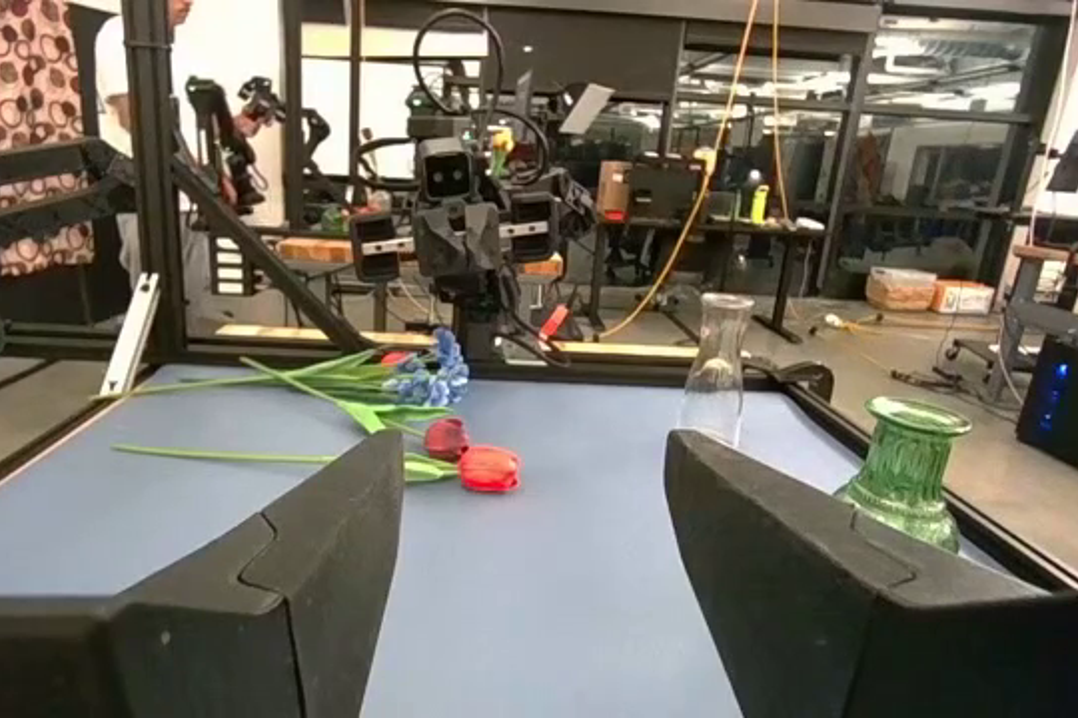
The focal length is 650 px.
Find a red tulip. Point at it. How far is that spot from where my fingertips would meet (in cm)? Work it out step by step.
Where the fingertips would meet: at (551, 462), depth ~ 10.9 cm
Red tulip: at (486, 465), depth ~ 49.7 cm
Forward = object depth - fingertip depth = 49.7 - 10.9 = 38.8 cm
Right of the fingertips ~ -1.3 cm
Down from the fingertips ~ 6.9 cm
Straight-line distance = sqrt(forward**2 + right**2 + down**2) = sqrt(38.8**2 + (-1.3)**2 + 6.9**2) = 39.4 cm
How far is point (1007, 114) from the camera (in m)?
4.336
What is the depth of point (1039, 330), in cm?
306.6
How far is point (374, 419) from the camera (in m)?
0.604
